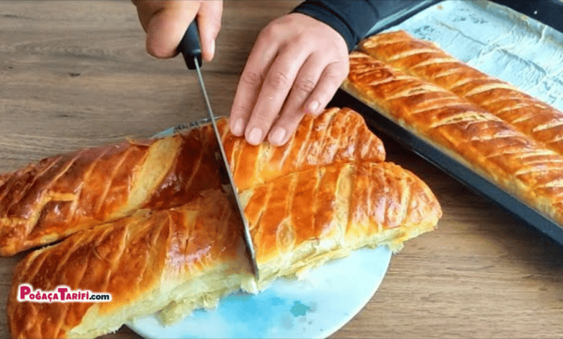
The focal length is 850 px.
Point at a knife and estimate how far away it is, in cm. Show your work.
Location: (195, 62)
Endpoints: (186, 29), (258, 278)
Apparent size = √((258 - 186)² + (278 - 29)²) = 259 px
Actual size ≈ 26.0 cm
Depth = focal length × actual size / apparent size = 850 × 26.0 / 259 = 85.3 cm
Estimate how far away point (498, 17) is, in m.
1.124
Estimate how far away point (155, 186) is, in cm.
86.8
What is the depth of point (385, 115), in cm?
95.7
